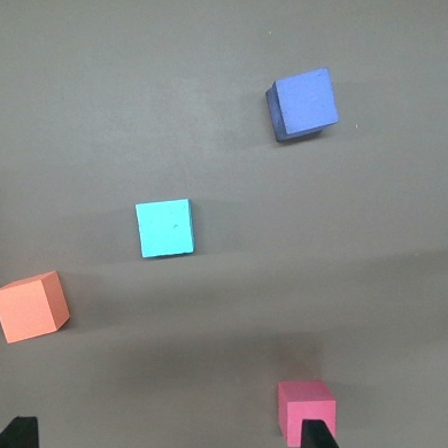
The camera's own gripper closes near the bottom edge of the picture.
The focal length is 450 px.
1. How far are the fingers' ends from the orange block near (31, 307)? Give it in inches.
15.1 inches.
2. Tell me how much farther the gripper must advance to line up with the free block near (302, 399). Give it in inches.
14.3 inches.
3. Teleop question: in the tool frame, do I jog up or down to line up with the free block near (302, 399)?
Down.
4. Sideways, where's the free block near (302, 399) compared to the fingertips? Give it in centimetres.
13.4 centimetres to the right.
